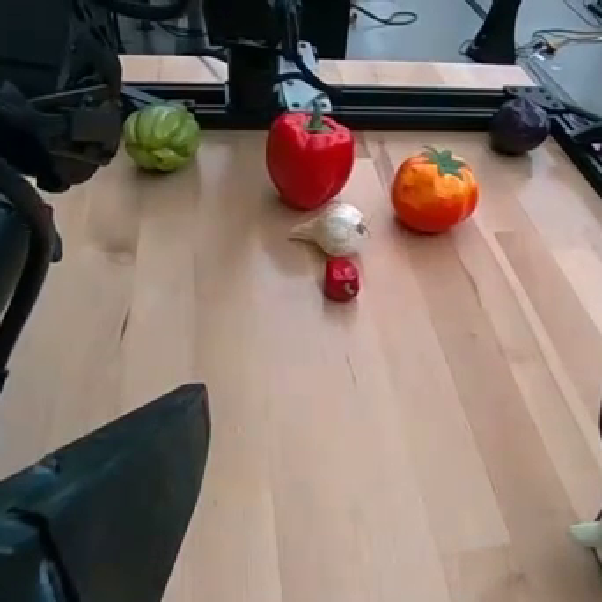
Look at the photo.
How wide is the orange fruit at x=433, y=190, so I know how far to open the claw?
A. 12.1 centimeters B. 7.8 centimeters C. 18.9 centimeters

B.

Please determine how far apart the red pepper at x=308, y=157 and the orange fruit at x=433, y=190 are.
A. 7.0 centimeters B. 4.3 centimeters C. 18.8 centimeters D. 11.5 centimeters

D.

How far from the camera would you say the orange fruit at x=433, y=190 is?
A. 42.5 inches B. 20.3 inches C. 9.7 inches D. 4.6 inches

B.

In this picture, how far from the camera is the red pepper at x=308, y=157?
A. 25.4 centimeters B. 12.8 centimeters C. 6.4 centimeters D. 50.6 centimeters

D.

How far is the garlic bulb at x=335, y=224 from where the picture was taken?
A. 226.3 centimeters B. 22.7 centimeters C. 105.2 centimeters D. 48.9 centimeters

D.

